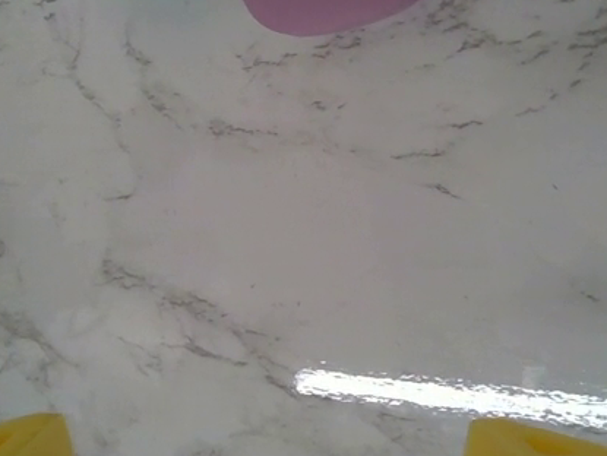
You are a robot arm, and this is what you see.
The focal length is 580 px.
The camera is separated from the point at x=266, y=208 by 0.22 meters.
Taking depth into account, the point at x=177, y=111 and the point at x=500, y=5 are 0.12 meters apart.
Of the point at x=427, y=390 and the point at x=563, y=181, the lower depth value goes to the point at x=563, y=181.
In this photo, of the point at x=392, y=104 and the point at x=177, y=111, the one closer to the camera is the point at x=392, y=104.
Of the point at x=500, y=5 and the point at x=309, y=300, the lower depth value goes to the point at x=500, y=5.
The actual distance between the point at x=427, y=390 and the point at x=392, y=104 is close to 0.10 meters.
